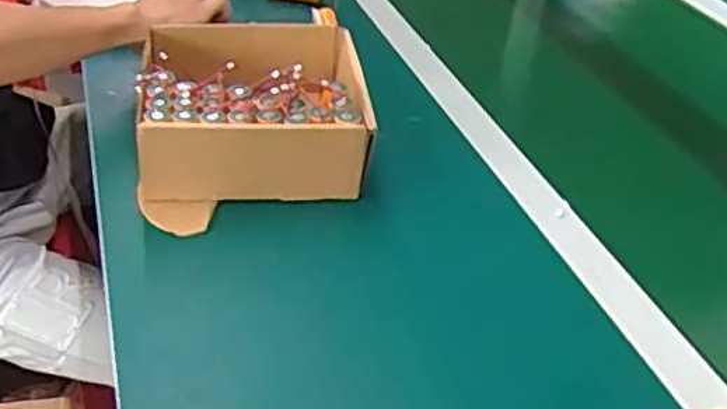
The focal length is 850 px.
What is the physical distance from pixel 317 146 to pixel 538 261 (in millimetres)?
195

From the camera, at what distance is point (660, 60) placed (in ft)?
5.939

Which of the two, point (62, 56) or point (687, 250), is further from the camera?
point (687, 250)

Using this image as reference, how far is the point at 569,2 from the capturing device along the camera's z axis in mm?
1614

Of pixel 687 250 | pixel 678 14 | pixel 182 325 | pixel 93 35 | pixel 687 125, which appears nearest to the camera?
pixel 182 325

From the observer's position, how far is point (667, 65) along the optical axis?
1820mm

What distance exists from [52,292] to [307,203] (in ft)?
1.167

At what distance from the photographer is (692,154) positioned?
2.069 m

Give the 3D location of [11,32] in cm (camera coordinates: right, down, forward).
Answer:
(-28.4, -13.9, 66.9)

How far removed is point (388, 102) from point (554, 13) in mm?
889

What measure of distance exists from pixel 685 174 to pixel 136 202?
1.729 meters

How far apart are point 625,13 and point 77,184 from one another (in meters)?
1.105

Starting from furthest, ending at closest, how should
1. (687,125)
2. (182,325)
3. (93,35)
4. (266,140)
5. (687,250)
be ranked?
(687,250) > (687,125) > (93,35) > (266,140) > (182,325)

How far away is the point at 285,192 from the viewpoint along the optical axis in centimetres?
70.1

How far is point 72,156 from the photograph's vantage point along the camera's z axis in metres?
1.088

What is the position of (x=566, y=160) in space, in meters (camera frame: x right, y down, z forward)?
(0.489, -0.106, 2.082)

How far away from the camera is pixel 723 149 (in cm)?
205.9

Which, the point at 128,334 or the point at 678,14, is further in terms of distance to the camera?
the point at 678,14

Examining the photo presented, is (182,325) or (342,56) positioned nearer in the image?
(182,325)

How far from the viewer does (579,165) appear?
2.109 metres

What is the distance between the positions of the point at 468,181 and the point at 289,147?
0.556 ft

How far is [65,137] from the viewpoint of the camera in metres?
1.075

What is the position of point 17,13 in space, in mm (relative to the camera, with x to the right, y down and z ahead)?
(-286, -158, 685)
